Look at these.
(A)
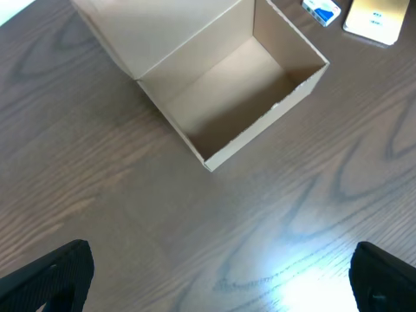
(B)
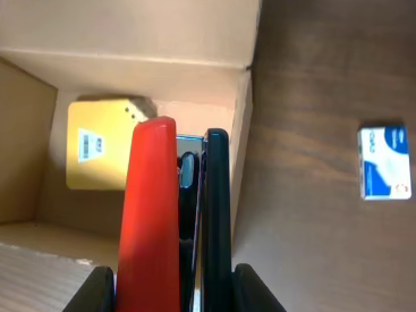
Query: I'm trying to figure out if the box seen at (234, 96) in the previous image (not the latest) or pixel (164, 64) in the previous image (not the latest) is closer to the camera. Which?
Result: pixel (164, 64) in the previous image (not the latest)
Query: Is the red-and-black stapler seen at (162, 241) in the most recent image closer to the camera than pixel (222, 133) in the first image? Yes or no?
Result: Yes.
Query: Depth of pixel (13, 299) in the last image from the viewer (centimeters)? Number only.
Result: 33.3
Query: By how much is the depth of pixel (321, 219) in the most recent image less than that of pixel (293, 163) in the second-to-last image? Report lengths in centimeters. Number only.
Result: 10.7
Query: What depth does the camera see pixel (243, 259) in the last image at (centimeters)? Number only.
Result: 30.8
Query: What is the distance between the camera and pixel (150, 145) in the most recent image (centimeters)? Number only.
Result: 9.0
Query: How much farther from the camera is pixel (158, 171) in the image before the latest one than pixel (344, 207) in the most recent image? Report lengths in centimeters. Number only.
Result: 12.9
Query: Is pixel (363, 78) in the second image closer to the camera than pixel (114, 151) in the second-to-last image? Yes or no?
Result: Yes.
